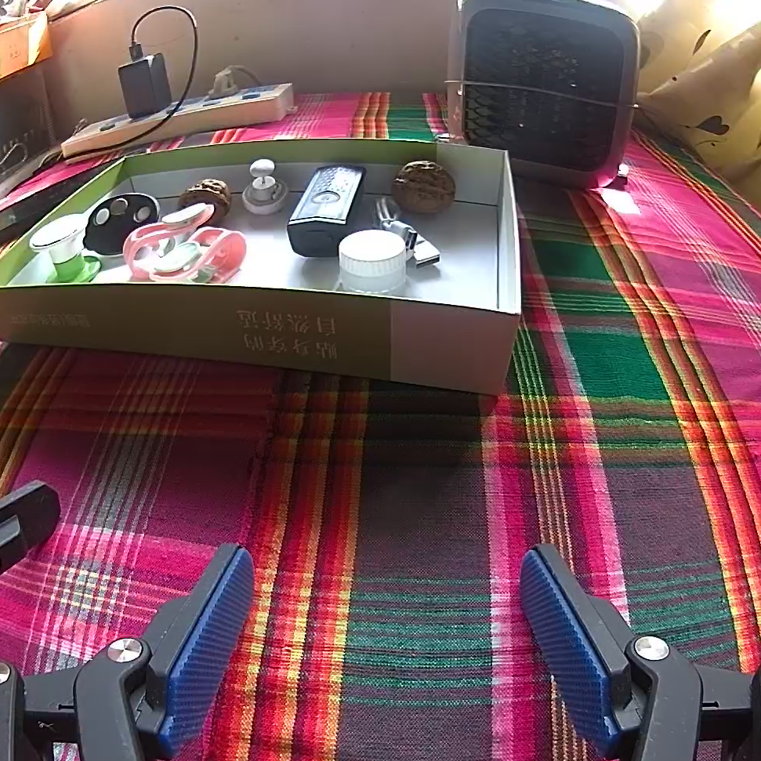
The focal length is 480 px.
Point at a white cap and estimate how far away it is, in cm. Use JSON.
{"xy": [371, 256], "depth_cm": 17.9}
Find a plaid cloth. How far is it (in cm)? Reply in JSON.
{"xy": [697, 425], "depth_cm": 15.1}
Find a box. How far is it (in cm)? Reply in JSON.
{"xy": [449, 334], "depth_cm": 14.1}
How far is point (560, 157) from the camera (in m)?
0.25
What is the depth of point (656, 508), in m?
0.13
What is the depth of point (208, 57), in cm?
44.0
